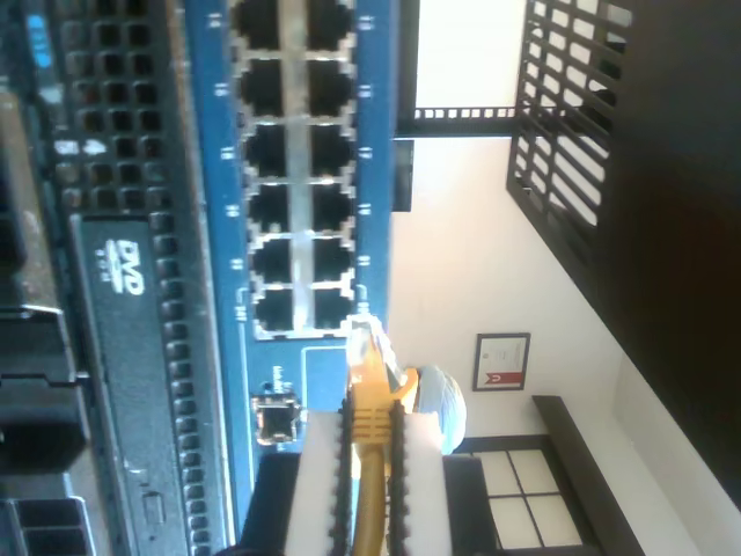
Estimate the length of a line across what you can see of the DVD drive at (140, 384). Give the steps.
Actual span ≈ 1.6 cm
Edges: (102, 390), (168, 381)
Span in pixels = sqrt((168 - 102)^2 + (390 - 381)^2) = 67 px
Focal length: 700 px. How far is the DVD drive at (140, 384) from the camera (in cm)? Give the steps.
Depth = focal length * actual span / span in pixels = 700 * 1.6 / 67 = 16.7 cm
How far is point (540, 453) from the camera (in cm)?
437.7
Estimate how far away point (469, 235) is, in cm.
361.8
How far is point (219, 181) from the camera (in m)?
0.162
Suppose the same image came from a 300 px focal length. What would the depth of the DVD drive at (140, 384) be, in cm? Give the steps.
Depth = focal length * actual span / span in pixels = 300 * 1.6 / 67 = 7.2 cm
